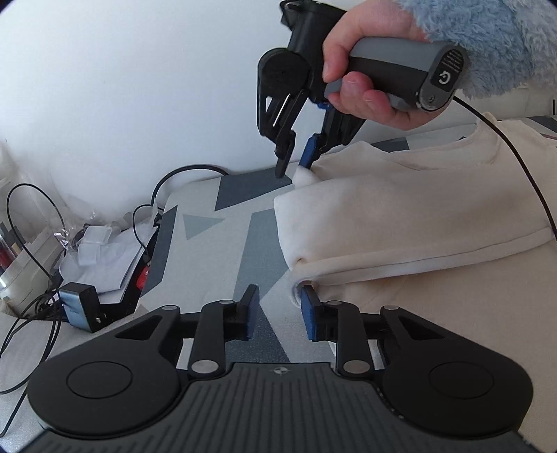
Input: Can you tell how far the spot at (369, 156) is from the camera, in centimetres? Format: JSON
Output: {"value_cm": 29.4}
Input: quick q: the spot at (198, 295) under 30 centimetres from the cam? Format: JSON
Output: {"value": true}
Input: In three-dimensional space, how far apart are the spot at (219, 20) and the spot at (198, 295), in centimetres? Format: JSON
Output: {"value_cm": 35.0}
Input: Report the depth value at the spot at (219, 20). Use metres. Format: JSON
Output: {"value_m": 0.263}
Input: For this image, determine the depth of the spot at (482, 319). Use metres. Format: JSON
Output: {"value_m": 0.121}
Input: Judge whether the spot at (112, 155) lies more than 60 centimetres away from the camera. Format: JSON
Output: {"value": false}
